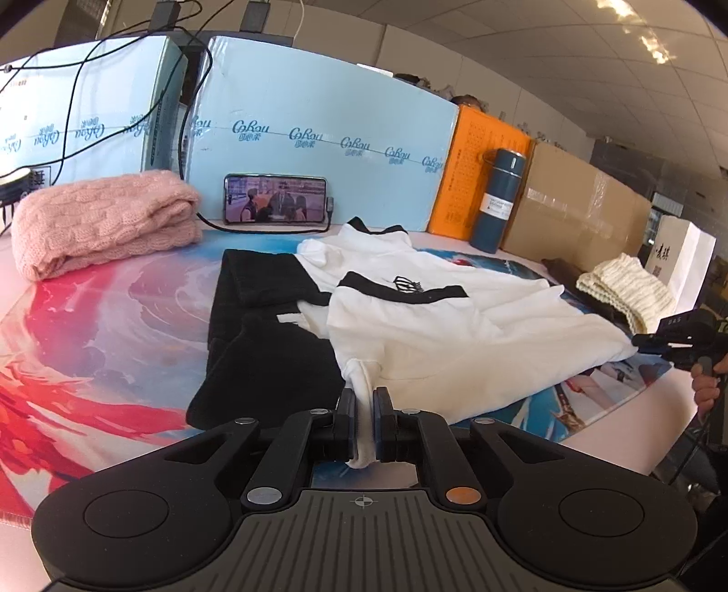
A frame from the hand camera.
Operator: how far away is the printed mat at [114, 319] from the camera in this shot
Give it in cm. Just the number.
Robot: 20
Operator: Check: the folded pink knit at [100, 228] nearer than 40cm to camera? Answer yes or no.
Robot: yes
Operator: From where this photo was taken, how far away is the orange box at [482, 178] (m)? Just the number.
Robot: 0.67
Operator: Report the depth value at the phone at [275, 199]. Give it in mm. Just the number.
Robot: 485
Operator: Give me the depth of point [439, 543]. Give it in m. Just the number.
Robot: 0.05
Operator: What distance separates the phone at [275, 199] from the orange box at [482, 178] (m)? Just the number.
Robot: 0.46
